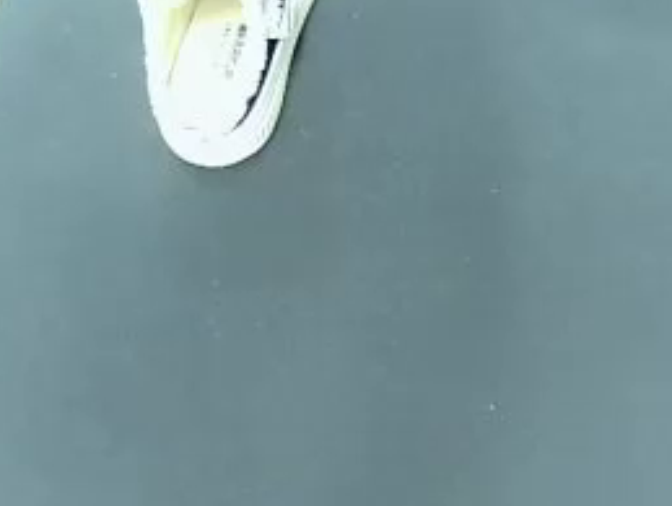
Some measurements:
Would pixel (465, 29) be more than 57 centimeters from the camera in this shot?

no

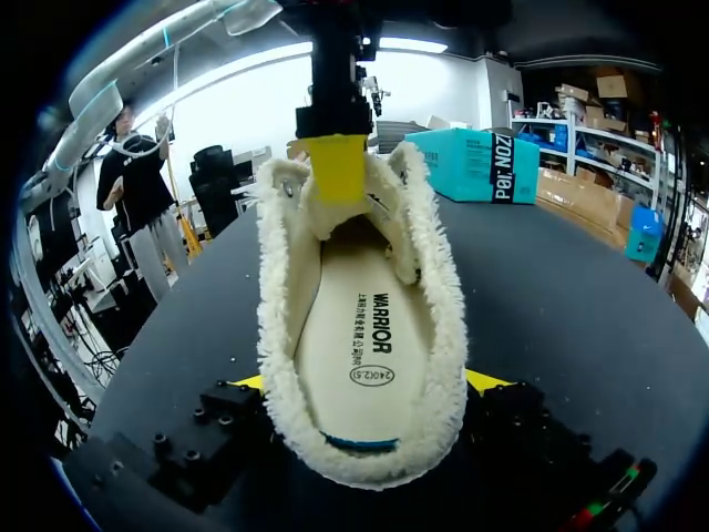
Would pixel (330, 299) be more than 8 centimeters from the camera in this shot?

yes

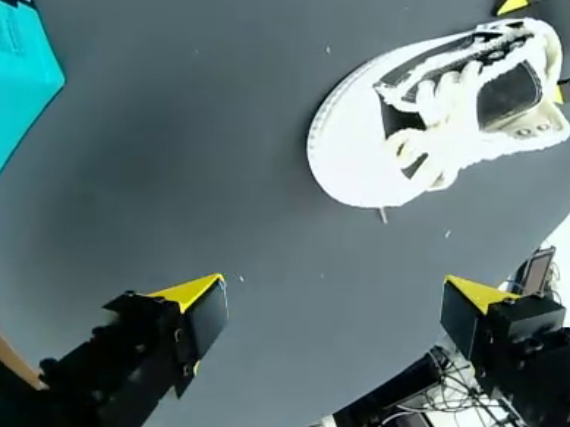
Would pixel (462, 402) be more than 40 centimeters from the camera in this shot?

yes

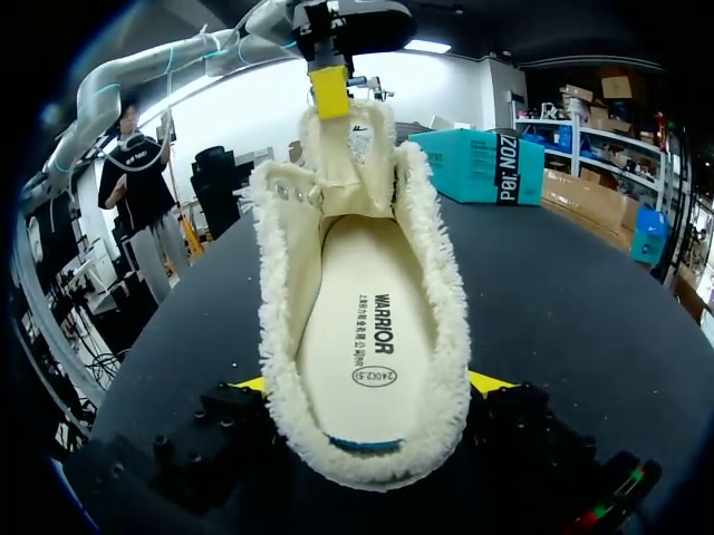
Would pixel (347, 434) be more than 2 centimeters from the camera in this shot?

yes

